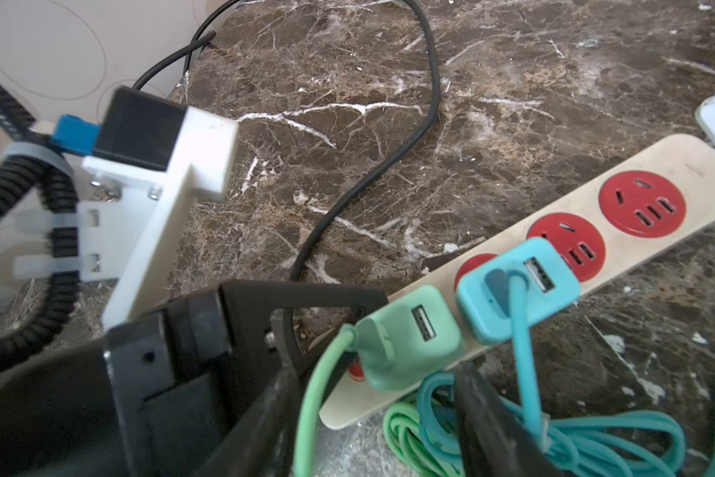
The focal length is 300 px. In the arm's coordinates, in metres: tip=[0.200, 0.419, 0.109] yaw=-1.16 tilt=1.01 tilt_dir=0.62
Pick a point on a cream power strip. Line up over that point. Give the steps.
Cream power strip: pixel (668, 168)
Going straight down, the gripper lands at: (408, 382)
Gap right in the image ~ 0.138 m
Gap up in the image ~ 0.092 m
Image right, in the arm's axes = (cos(yaw), sin(yaw)) = (cos(-1.16), sin(-1.16)) = (0.399, -0.917)
Image up, in the arm's axes = (-sin(yaw), cos(yaw)) = (0.917, 0.399)
Move = gap right * image right + gap up * image up = 0.138 * (0.399, -0.917) + 0.092 * (0.917, 0.399) = (0.139, -0.090) m
Goal = tip + move = (0.200, 0.419) + (0.139, -0.090) = (0.339, 0.329) m
Length of the move = sqrt(0.139**2 + (-0.090)**2) = 0.166 m
Lined up before the move (within 0.02 m)? 0.166 >= 0.02, so no
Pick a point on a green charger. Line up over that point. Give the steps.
Green charger: pixel (408, 337)
Going straight down, the gripper lands at: (408, 382)
Gap right in the image ~ 0.002 m
Gap up in the image ~ 0.017 m
Image right, in the arm's axes = (cos(yaw), sin(yaw)) = (cos(-1.16), sin(-1.16)) = (0.399, -0.917)
Image up, in the arm's axes = (-sin(yaw), cos(yaw)) = (0.917, 0.399)
Move = gap right * image right + gap up * image up = 0.002 * (0.399, -0.917) + 0.017 * (0.917, 0.399) = (0.016, 0.005) m
Goal = tip + move = (0.200, 0.419) + (0.016, 0.005) = (0.216, 0.424) m
Length of the move = sqrt(0.016**2 + 0.005**2) = 0.017 m
Lined up before the move (within 0.02 m)? 0.017 < 0.02, so yes
